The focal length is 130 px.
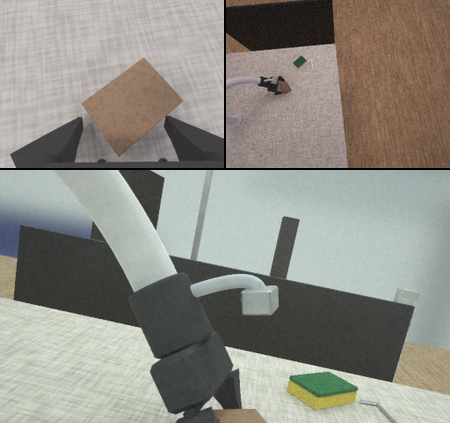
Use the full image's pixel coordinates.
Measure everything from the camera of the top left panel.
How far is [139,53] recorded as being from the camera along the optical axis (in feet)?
0.534

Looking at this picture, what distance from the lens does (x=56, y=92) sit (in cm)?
14.9

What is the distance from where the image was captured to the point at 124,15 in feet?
0.586

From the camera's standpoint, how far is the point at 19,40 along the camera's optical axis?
16.8cm

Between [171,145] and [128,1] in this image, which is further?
[128,1]

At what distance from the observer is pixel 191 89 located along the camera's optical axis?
0.493ft

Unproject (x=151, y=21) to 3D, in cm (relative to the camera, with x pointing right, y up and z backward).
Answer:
(5.4, 8.6, -17.6)

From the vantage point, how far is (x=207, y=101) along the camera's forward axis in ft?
0.481

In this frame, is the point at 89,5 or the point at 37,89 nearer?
the point at 37,89

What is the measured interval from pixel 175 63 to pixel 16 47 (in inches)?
8.04

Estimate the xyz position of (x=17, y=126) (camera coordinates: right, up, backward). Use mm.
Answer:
(-104, -47, -139)

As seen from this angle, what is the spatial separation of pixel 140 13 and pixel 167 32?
0.046m

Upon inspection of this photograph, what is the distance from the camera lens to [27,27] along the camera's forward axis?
17.3 centimetres

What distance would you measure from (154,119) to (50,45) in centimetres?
15.3

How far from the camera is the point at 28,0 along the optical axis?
0.608 feet

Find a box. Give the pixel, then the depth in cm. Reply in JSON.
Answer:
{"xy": [131, 105], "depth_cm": 11.0}

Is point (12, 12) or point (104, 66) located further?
point (12, 12)
